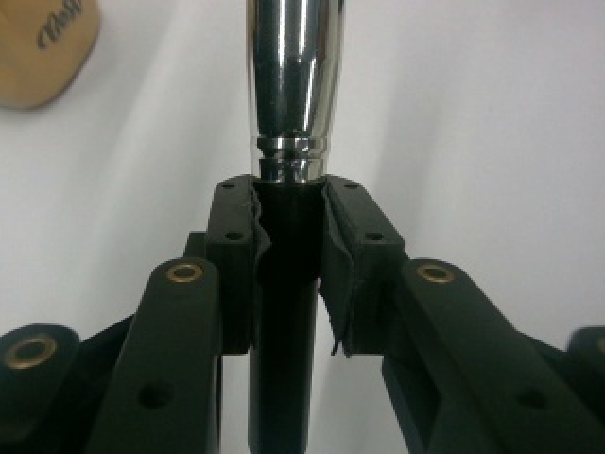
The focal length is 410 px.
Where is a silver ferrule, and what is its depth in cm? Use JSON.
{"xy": [293, 29], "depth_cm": 8.3}
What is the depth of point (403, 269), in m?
0.075
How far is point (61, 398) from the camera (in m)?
0.053
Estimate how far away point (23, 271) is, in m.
0.184
